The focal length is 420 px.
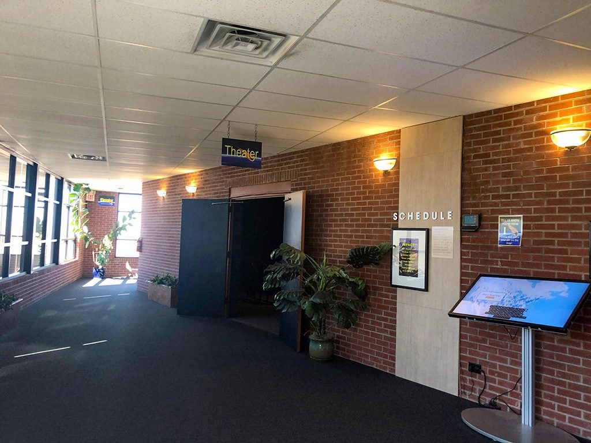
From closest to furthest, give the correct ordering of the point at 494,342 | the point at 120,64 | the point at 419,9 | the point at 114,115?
1. the point at 419,9
2. the point at 120,64
3. the point at 494,342
4. the point at 114,115

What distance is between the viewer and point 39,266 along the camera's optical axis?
31.9 feet

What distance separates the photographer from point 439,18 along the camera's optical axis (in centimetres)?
246

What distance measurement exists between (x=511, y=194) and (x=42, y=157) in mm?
8072

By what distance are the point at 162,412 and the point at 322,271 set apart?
2430mm

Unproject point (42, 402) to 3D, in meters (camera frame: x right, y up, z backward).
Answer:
(-2.29, -1.64, -3.77)

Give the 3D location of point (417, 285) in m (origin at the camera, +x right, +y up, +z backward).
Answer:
(1.36, -0.72, -4.64)

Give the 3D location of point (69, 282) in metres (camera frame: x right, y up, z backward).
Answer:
(-6.69, -1.80, -12.32)

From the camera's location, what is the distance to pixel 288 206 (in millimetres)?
6305

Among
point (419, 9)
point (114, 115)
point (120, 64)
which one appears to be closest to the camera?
point (419, 9)

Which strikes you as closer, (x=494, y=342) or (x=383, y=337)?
(x=494, y=342)

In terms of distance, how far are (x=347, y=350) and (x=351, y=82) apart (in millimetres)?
3458

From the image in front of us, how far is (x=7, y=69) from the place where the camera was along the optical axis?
348 cm

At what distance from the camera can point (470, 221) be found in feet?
13.7

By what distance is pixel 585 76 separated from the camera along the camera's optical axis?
126 inches

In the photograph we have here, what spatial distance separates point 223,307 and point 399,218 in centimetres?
446

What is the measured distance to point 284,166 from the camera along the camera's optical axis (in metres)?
6.74

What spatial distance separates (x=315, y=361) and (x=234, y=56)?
3771mm

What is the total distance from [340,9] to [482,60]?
1.25 meters

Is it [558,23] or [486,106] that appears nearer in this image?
[558,23]

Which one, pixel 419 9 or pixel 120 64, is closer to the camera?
pixel 419 9

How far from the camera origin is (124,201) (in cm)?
1484

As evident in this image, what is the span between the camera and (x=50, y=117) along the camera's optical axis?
5.00 meters
